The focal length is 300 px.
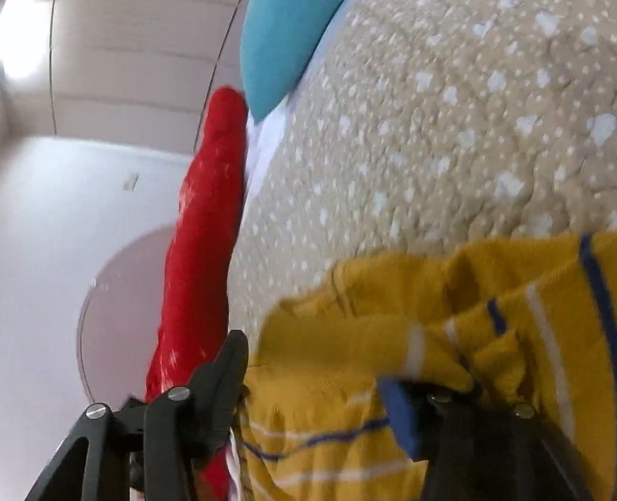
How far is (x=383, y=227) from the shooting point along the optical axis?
19.4 centimetres

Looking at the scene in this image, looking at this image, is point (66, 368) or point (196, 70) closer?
point (66, 368)

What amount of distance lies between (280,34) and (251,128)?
49.3 cm

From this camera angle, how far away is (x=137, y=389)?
1138 mm

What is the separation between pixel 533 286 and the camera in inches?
3.07

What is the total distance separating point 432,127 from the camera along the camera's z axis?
0.159m

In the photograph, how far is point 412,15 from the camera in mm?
181

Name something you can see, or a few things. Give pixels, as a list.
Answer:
- neckline (337, 284)

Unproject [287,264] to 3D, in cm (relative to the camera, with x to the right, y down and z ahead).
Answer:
(-2.5, 1.6, 35.1)

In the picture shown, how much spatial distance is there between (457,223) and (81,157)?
8.597 feet

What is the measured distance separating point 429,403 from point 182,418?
0.070 metres

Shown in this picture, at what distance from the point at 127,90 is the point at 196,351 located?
2.045 meters

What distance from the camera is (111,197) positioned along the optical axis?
1.770 m

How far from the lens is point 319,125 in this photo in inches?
12.42

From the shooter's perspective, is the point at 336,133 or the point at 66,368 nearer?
the point at 336,133

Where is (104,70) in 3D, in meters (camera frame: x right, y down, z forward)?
(-1.443, -1.288, 1.420)

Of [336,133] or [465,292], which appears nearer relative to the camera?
[465,292]

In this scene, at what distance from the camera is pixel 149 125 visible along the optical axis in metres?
1.939
